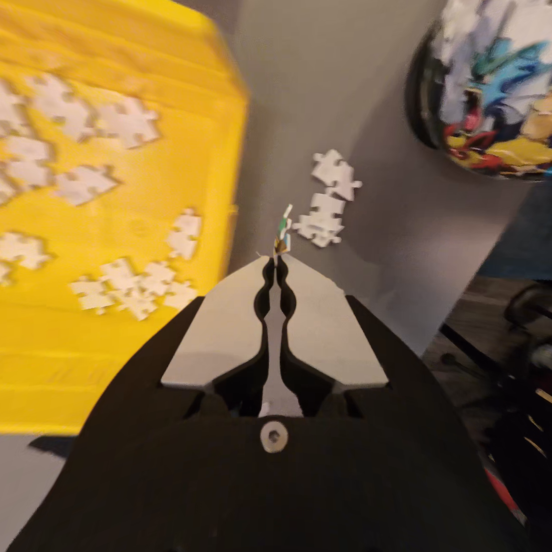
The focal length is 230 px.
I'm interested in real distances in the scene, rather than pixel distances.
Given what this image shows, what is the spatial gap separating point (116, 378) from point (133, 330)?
0.602ft

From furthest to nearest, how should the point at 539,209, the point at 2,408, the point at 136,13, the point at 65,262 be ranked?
1. the point at 539,209
2. the point at 65,262
3. the point at 2,408
4. the point at 136,13

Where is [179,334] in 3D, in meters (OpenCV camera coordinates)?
(-0.032, 0.020, 0.077)

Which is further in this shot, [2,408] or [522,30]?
[2,408]

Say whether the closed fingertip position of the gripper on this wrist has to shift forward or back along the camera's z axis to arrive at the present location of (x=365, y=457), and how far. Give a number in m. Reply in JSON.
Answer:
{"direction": "back", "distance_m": 0.097}

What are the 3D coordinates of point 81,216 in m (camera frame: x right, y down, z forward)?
(-0.155, -0.047, 0.185)

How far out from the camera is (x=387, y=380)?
0.209ft

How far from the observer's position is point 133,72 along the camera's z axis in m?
0.116

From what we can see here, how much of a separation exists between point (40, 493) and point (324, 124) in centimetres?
62.9

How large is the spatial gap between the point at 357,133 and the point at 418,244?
0.403ft

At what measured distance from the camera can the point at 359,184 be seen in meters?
0.200

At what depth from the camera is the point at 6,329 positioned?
0.187 metres

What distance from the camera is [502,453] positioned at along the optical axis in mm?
1028

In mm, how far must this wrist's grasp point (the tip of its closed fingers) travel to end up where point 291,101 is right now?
121

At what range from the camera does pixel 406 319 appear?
0.899 feet

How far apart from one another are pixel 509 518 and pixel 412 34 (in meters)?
0.247

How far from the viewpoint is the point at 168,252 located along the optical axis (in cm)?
20.5

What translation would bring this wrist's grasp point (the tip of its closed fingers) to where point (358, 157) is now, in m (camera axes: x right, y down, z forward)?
(0.068, -0.088, 0.048)

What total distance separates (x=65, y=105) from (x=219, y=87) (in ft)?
0.395

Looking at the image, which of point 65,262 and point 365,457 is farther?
point 65,262

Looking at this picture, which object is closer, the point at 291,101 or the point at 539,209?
the point at 291,101

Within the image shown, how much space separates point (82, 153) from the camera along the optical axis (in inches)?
6.57

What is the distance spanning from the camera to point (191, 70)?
102 mm

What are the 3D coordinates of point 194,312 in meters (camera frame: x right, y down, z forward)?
(-0.030, 0.014, 0.086)

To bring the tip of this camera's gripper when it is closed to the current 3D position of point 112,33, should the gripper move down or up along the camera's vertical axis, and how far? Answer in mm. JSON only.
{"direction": "up", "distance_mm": 79}

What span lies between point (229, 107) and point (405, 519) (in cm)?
16.5

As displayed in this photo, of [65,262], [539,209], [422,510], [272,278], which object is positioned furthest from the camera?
[539,209]
